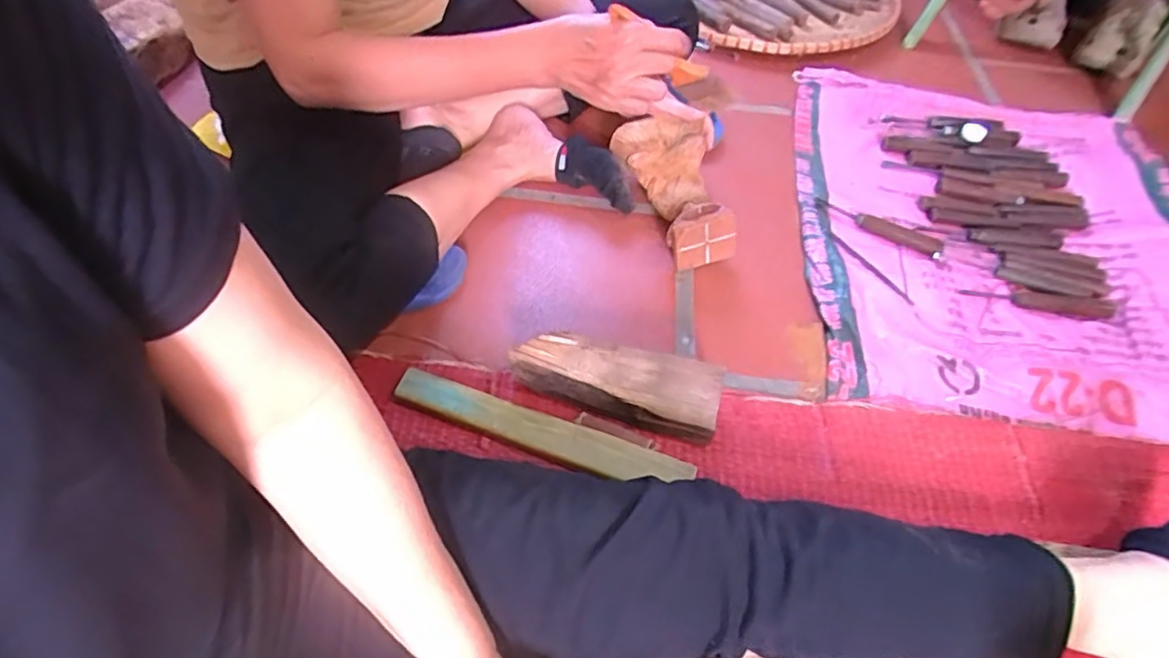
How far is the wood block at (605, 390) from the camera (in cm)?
59.5
